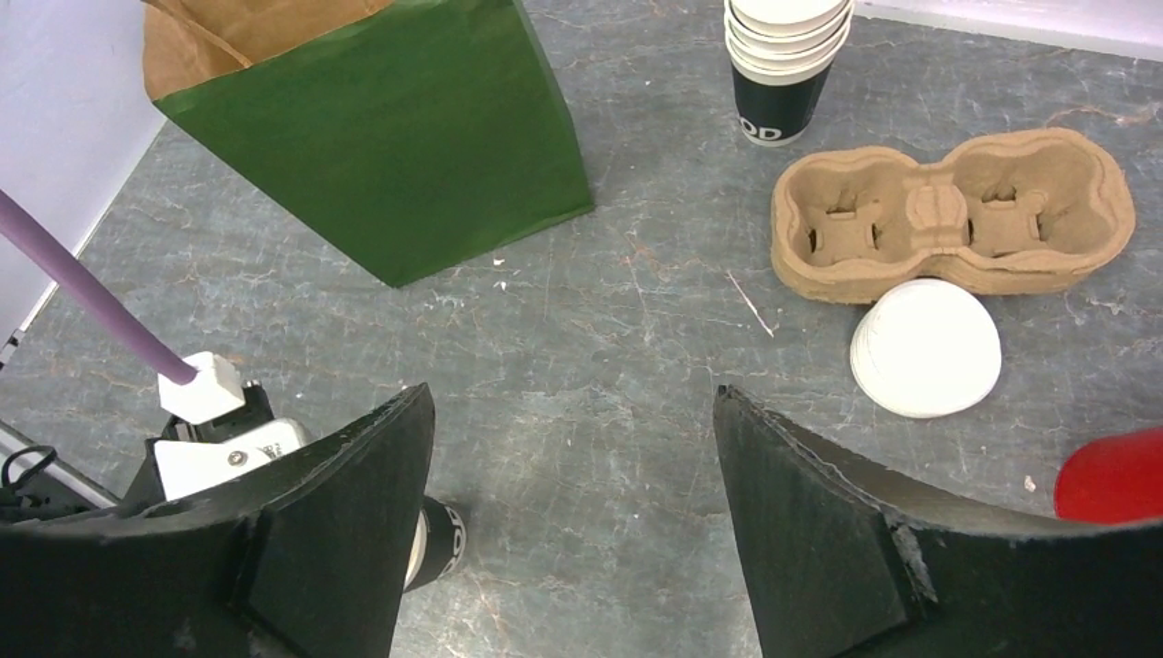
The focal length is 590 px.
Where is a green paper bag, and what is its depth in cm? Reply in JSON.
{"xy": [377, 106], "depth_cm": 36.7}
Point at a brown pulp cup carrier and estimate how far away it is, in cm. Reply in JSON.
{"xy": [1003, 220], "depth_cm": 43.1}
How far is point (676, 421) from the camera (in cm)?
47.7
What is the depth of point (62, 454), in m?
0.600
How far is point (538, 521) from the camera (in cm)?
47.6
